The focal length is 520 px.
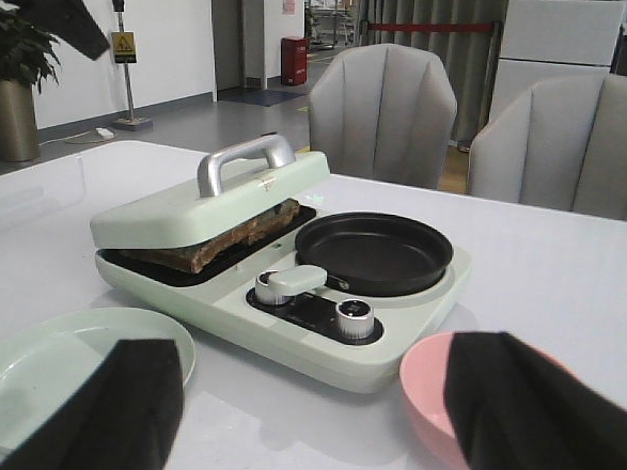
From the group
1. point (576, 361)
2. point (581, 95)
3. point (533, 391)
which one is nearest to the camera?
point (533, 391)

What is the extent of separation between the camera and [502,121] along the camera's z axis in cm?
125.1

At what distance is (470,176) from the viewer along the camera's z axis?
1260 mm

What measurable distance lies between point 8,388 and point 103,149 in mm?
783

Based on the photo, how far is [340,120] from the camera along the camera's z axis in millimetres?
1802

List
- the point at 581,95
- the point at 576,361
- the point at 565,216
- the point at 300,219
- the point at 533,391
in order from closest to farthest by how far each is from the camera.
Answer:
the point at 533,391 → the point at 576,361 → the point at 300,219 → the point at 565,216 → the point at 581,95

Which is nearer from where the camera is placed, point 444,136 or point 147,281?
point 147,281

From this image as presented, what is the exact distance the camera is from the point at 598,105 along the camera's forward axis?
4.022ft

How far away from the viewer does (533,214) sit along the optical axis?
0.857 m

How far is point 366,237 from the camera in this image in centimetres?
61.6

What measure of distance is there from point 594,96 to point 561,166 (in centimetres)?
17.0

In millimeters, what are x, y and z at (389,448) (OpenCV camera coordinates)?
(58, 163, 408)

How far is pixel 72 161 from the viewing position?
104.3 cm

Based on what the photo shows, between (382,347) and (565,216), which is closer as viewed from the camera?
(382,347)

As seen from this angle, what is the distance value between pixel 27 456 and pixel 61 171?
1.027m

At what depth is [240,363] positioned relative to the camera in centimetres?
48.8

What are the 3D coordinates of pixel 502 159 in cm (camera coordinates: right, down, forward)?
(44.5, -17.8, 125.5)

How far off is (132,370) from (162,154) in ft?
3.544

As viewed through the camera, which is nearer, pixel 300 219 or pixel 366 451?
pixel 366 451

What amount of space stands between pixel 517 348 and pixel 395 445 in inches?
13.54

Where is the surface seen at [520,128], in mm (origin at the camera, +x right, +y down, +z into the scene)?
(488, -251, 1257)

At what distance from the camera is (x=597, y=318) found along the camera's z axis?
58.5 cm

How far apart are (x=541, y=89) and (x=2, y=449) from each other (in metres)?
1.262
